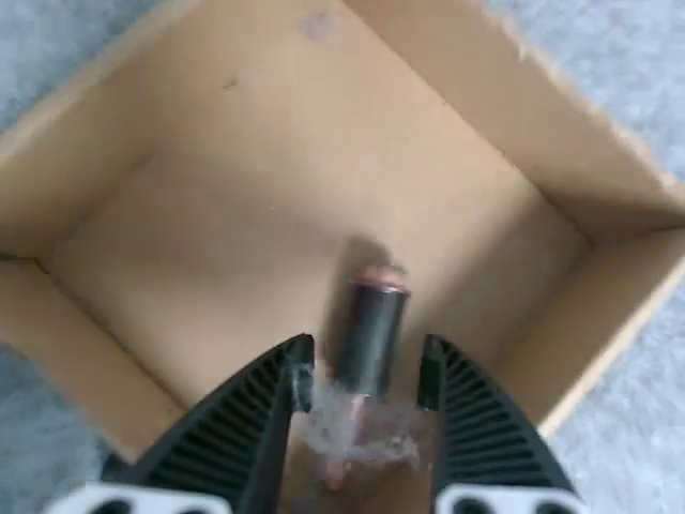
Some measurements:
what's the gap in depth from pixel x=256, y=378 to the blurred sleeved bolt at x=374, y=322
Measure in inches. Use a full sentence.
Relative to the camera, the blurred sleeved bolt at x=374, y=322 is deeper than pixel x=256, y=378 by 2.2 in.
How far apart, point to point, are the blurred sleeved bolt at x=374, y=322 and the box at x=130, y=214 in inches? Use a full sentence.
The Euclidean distance from the blurred sleeved bolt at x=374, y=322 to the box at x=130, y=214 measures 3.7 in.
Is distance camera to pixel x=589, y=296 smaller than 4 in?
no
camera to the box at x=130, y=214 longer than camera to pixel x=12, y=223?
yes
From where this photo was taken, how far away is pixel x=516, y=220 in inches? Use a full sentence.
Relative to the camera, pixel x=516, y=220 sits at a depth of 7.2 in.
